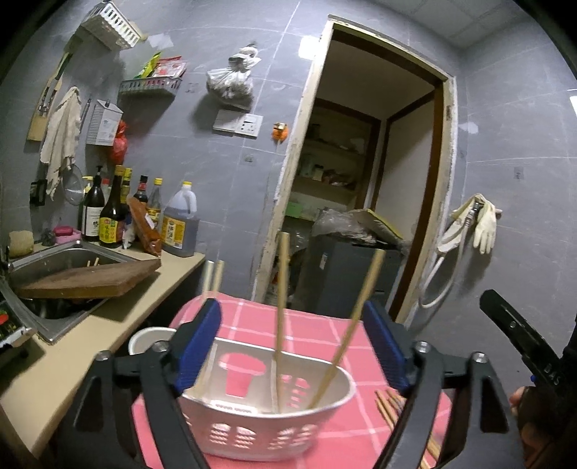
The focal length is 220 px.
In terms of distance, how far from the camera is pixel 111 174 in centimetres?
65.9

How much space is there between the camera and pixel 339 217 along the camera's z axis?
1.364 m

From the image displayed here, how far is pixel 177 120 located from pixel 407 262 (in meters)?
1.234

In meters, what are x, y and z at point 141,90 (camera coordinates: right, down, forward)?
(-0.569, -0.590, 0.550)

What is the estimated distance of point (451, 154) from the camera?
794 millimetres

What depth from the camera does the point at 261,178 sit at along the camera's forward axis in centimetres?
76.8

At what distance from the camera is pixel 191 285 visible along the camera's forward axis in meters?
0.813

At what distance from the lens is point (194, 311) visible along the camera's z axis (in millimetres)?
414

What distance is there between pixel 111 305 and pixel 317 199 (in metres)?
1.997

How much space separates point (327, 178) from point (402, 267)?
117.9cm

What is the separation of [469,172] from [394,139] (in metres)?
1.080

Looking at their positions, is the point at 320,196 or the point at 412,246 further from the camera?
the point at 320,196

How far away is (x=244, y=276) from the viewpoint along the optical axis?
0.832m

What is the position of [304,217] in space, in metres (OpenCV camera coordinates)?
(0.140, -0.246, 2.069)

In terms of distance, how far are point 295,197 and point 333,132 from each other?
2.524ft

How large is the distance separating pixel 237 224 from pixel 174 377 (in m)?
0.755

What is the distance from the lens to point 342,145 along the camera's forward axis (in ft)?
6.622

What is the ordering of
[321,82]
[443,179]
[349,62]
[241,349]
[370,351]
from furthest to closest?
[321,82] → [349,62] → [443,179] → [370,351] → [241,349]

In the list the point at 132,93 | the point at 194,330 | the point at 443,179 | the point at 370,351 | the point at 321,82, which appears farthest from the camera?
the point at 321,82

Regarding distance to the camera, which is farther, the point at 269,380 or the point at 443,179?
the point at 443,179

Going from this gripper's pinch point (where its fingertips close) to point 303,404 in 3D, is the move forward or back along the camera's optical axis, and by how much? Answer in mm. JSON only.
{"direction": "forward", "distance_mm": 62}

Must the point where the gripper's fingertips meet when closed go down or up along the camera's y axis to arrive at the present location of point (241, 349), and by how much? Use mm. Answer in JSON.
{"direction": "down", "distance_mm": 66}

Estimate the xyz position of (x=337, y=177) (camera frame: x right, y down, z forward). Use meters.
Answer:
(0.469, -0.648, 2.081)

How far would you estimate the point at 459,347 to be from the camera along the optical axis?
0.650m

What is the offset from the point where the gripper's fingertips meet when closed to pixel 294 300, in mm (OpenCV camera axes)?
(40, 432, 1644)

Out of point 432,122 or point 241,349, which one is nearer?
point 241,349

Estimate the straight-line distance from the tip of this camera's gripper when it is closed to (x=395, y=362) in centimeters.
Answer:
7.5
